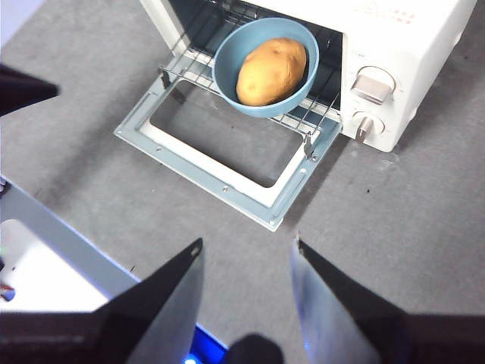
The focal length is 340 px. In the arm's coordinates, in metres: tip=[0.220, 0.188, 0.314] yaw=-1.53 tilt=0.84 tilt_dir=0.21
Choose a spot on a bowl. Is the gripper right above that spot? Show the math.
Bowl: pixel (228, 72)
Where the gripper would land: (292, 314)
Offset right in the picture ≈ -0.060 m
Offset up in the picture ≈ 0.265 m
Picture right, in the arm's axes = (cos(yaw), sin(yaw)) = (cos(-1.53), sin(-1.53)) = (0.041, -0.999)
Picture up, in the arm's axes = (-sin(yaw), cos(yaw)) = (0.999, 0.041)
Move = offset right × picture right + offset up × picture up = -0.060 × (0.041, -0.999) + 0.265 × (0.999, 0.041) = (0.262, 0.071) m
Goal = tip + move = (0.220, 0.188) + (0.262, 0.071) = (0.482, 0.259) m
Length of the move = √(0.262² + 0.071²) = 0.271 m
Lined up (within 0.02 m)? 0.271 ≥ 0.02, so no
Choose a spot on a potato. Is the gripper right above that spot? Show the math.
Potato: pixel (271, 70)
Where the gripper would land: (292, 314)
Offset right in the picture ≈ -0.004 m
Offset up in the picture ≈ 0.237 m
Picture right, in the arm's axes = (cos(yaw), sin(yaw)) = (cos(-1.53), sin(-1.53)) = (0.041, -0.999)
Picture up, in the arm's axes = (-sin(yaw), cos(yaw)) = (0.999, 0.041)
Move = offset right × picture right + offset up × picture up = -0.004 × (0.041, -0.999) + 0.237 × (0.999, 0.041) = (0.237, 0.014) m
Goal = tip + move = (0.220, 0.188) + (0.237, 0.014) = (0.457, 0.202) m
Length of the move = √(0.237² + 0.014²) = 0.237 m
Lined up (within 0.02 m)? 0.237 ≥ 0.02, so no
